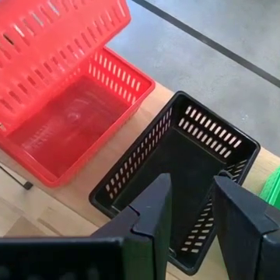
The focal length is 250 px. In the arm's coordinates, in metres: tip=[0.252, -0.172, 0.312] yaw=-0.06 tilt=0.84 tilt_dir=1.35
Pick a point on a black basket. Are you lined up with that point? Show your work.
Black basket: pixel (180, 162)
Spot straight below the gripper: (138, 244)
Error right in the image: about 0.036 m
Error up in the image: about 0.083 m
Image right, in the arm's axes = (cos(yaw), sin(yaw)) = (cos(-0.06), sin(-0.06)) = (0.998, -0.060)
Image up, in the arm's axes = (-sin(yaw), cos(yaw)) = (0.060, 0.998)
Move = error right * image right + error up * image up = 0.036 * (0.998, -0.060) + 0.083 * (0.060, 0.998) = (0.041, 0.081) m
New position = tip + move = (0.252, -0.172) + (0.041, 0.081) = (0.293, -0.091) m
Length of the move = sqrt(0.041^2 + 0.081^2) = 0.091 m
Lined up (within 0.02 m)? 0.091 >= 0.02, so no
